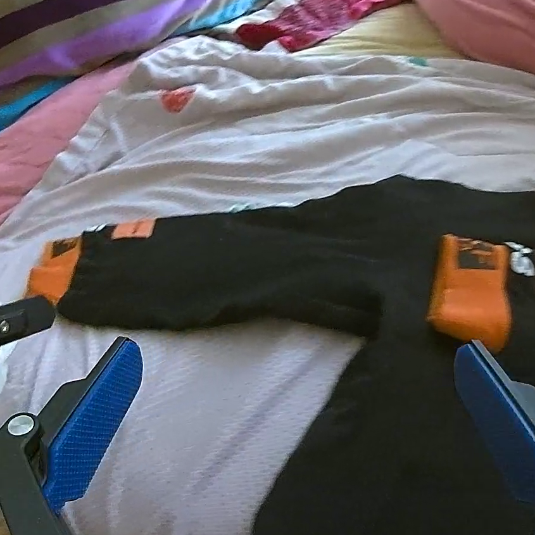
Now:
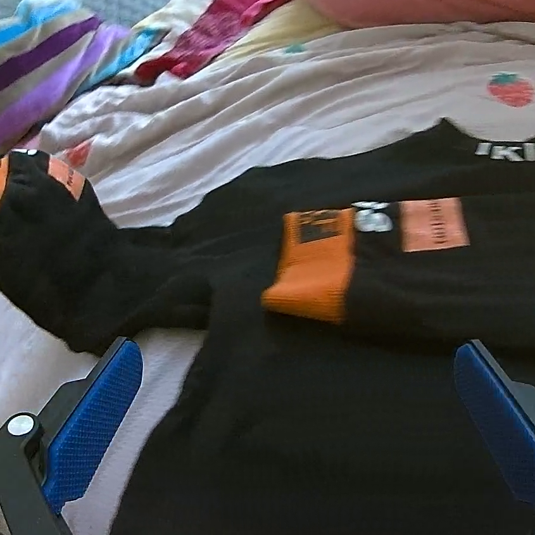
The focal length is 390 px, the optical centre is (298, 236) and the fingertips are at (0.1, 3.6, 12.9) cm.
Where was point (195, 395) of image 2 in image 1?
[361, 404]
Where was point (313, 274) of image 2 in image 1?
[475, 302]
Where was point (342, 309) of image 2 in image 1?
[506, 342]
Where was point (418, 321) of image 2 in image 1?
out of view
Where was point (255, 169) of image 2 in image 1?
[400, 178]
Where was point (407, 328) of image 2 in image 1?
out of view
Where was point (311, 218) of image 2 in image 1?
[469, 246]
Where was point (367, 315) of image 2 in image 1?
[517, 350]
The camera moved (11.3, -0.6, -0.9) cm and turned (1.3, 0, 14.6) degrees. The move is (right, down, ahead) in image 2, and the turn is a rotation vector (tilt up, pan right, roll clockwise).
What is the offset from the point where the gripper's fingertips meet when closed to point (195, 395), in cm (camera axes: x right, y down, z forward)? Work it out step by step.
Match in image 1: (361, 404)
Lens distortion: too large to triangulate
Estimated depth ~ 20.1 cm
Right of the camera ~ -5.8 cm
Down from the camera ~ 9.0 cm
From the fingertips = (right, down, depth) - fingertips = (-5.8, 9.0, 20.1) - (0.1, 3.6, 12.9) = (-5.9, 5.4, 7.2) cm
If I closed now, would that point be between the fingertips? no
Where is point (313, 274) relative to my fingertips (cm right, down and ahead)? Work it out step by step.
Match in image 1: (475, 302)
Lens distortion: too large to triangulate
Estimated depth ~ 24.1 cm
Right of the camera = (x - centre x) * depth / focal length = (313 - 298) * 24.1 / 390 = 0.9 cm
Down from the camera = (y - centre y) * depth / focal length = (274 - 236) * 24.1 / 390 = 2.3 cm
From the fingertips = (right, down, depth) - fingertips = (0.9, 2.3, 24.1) - (0.1, 3.6, 12.9) = (0.8, -1.3, 11.2) cm
If I closed now, would that point be between the fingertips? no
